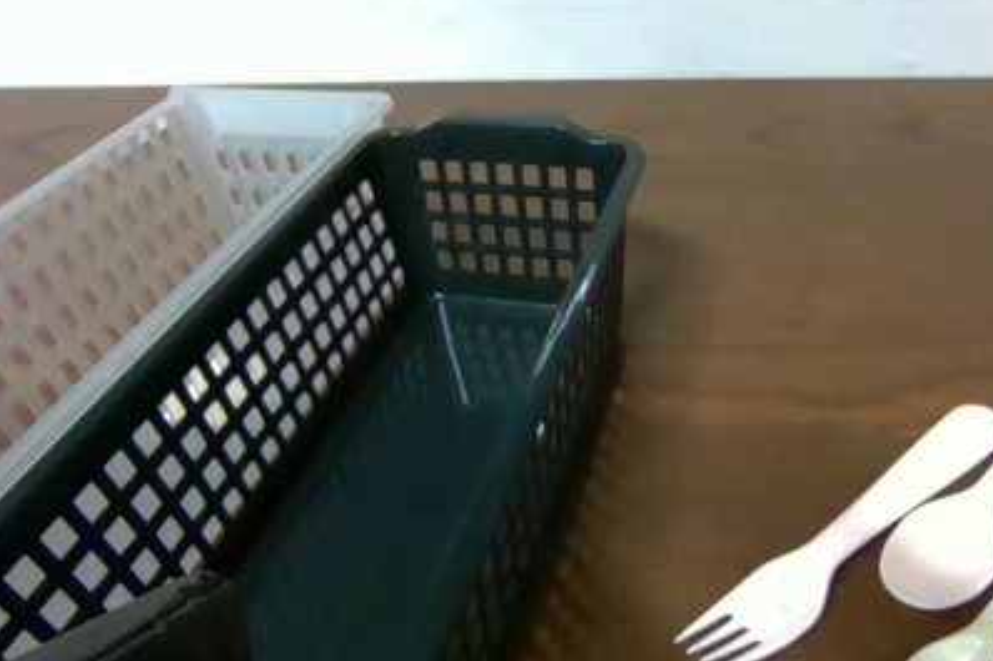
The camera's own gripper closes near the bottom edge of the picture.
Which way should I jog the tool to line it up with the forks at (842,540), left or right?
Right
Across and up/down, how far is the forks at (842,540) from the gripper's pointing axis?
75mm to the right / 102mm down
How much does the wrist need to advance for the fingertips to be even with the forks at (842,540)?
Around 153mm
